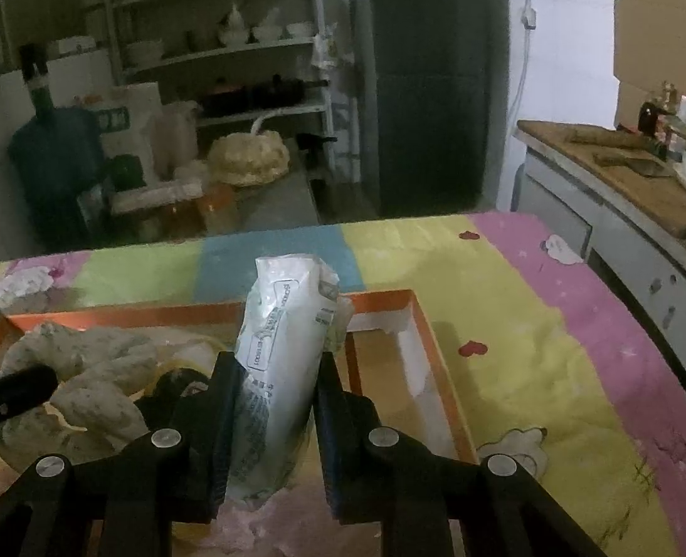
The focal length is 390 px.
Range to the point near (224, 42) in centimetres?

149cm

Of the point near (425, 73) and the box near (419, 324), which is a longer way from the camera?

the point near (425, 73)

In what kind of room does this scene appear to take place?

A kitchen

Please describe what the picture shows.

A black two-jawed gripper holds a white, printed plastic package above an open orange-rimmed box on a colourful tablecloth, with shelves and a counter in the background.

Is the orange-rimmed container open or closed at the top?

Open at the top

